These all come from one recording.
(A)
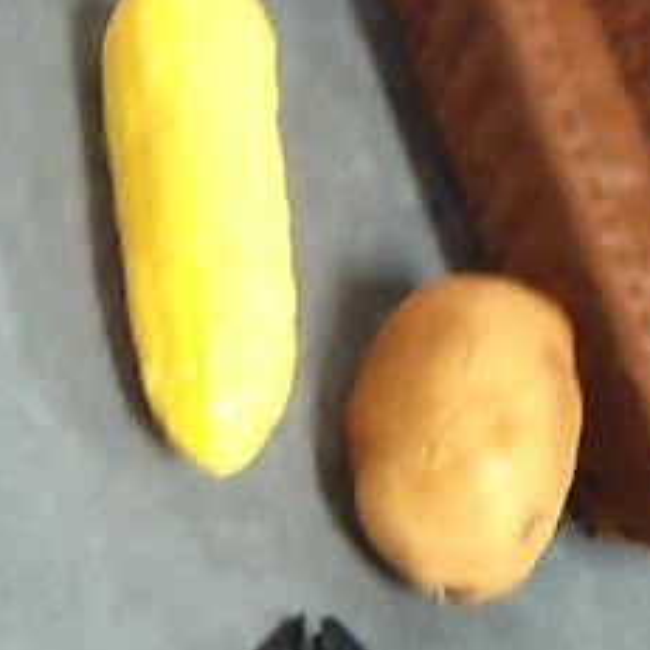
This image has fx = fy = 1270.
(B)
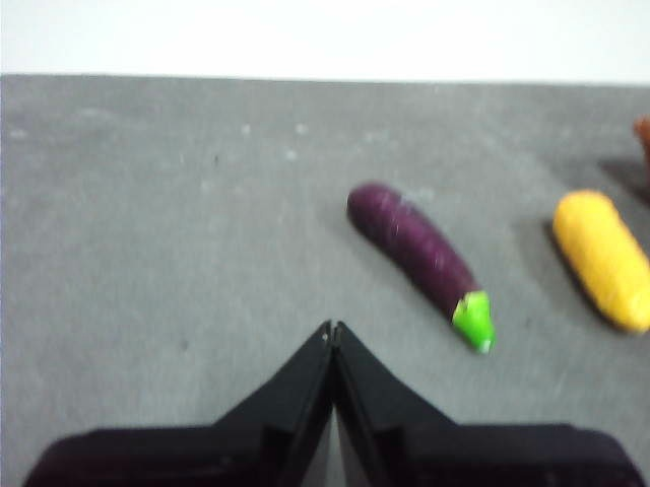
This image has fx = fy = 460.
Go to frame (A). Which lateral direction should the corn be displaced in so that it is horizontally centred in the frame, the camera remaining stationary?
right
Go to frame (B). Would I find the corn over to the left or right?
right
